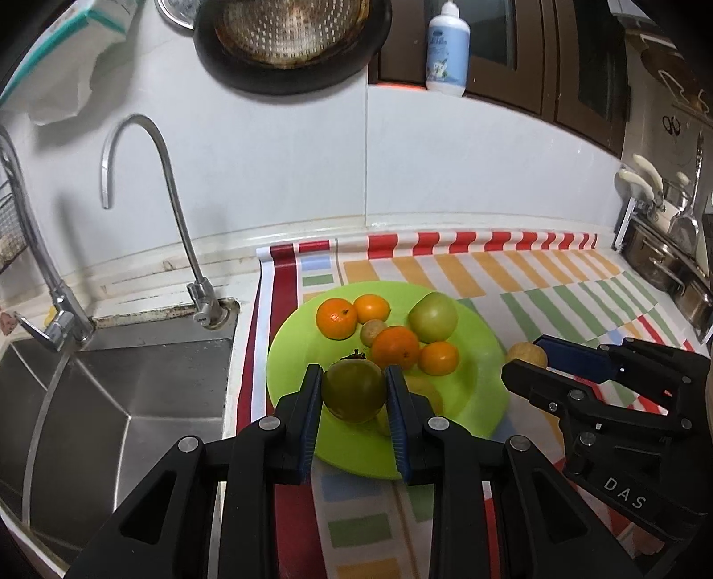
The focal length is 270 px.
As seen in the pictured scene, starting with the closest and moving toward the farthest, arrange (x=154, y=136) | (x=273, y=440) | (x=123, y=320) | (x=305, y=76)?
(x=273, y=440) < (x=154, y=136) < (x=305, y=76) < (x=123, y=320)

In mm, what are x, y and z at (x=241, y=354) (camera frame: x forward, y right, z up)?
(265, -116, -54)

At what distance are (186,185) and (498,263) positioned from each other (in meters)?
0.479

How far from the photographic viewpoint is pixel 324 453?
0.168 meters

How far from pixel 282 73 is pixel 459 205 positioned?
0.316 metres

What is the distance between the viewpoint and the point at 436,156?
1.091 ft

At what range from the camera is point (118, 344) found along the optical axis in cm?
28.4

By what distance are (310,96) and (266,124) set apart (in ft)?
0.208

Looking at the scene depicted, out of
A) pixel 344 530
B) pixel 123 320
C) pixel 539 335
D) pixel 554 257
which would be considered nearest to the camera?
pixel 344 530

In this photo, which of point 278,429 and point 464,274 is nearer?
point 278,429

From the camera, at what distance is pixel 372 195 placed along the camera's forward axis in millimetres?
359

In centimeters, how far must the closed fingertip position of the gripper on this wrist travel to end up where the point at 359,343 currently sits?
13.5

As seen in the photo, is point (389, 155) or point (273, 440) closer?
point (273, 440)

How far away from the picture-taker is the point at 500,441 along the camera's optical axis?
18.4 cm

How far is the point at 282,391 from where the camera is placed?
20.7 cm

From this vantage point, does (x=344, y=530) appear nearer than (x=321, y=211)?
Yes

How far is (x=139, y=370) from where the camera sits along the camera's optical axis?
258mm

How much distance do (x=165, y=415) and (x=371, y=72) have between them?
1.667ft

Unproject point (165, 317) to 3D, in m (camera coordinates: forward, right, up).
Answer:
(0.320, -0.265, -0.021)

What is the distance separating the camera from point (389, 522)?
0.142m

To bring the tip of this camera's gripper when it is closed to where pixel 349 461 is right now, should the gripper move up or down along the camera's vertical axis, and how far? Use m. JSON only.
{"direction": "down", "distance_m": 0.073}

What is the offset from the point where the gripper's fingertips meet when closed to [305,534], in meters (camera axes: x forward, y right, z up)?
(0.005, -0.033, -0.124)

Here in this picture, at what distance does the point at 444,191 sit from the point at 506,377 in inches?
12.83

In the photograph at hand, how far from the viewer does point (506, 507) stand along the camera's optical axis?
0.049 metres

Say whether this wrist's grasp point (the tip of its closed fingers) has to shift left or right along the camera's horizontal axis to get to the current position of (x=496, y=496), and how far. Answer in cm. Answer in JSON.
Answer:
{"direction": "right", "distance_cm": 4.2}

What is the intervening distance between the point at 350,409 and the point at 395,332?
0.131 meters

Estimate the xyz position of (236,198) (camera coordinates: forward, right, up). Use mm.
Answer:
(323, -156, 139)
